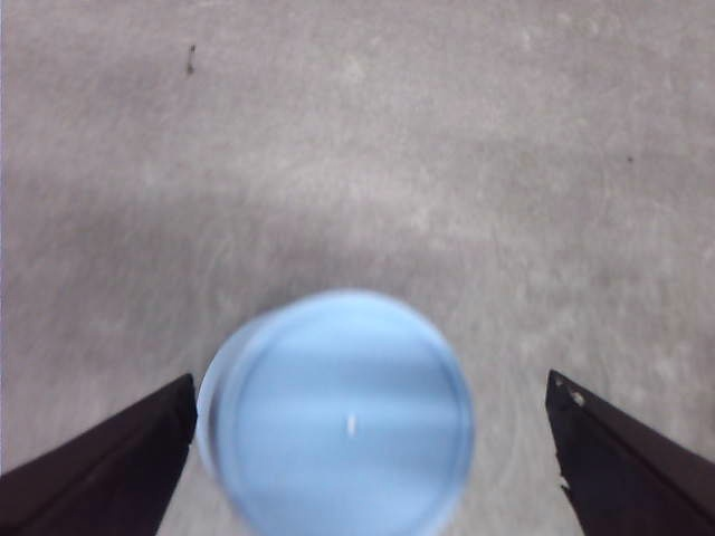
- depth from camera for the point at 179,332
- It's 21.3 centimetres away.
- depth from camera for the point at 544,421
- It's 23.7 centimetres away.
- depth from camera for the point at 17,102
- It's 22.1 centimetres away.
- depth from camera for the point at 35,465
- It's 8.4 centimetres away.
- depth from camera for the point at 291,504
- It's 10.5 centimetres away.
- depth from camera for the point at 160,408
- It's 10.6 centimetres away.
